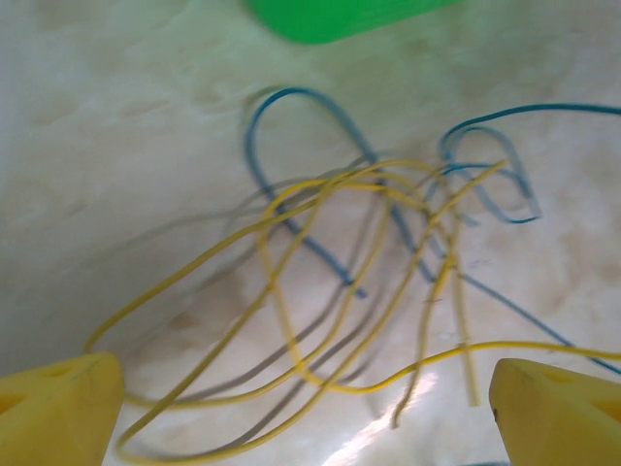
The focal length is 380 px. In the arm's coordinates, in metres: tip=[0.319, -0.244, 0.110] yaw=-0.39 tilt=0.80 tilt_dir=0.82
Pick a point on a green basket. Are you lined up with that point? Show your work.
Green basket: at (309, 21)
Spot straight below the gripper: (238, 360)
Error right in the picture ≈ 0.020 m
Error up in the picture ≈ 0.168 m
Picture right, in the arm's axes = (cos(yaw), sin(yaw)) = (cos(-0.39), sin(-0.39)) = (0.925, -0.380)
Picture up, in the arm's axes = (-sin(yaw), cos(yaw)) = (0.380, 0.925)
Move = error right × picture right + error up × picture up = 0.020 × (0.925, -0.380) + 0.168 × (0.380, 0.925) = (0.082, 0.148) m
New position = tip + move = (0.319, -0.244) + (0.082, 0.148) = (0.401, -0.096) m
Distance to move = √(0.082² + 0.148²) = 0.169 m
Lined up (within 0.02 m)? 0.169 ≥ 0.02, so no
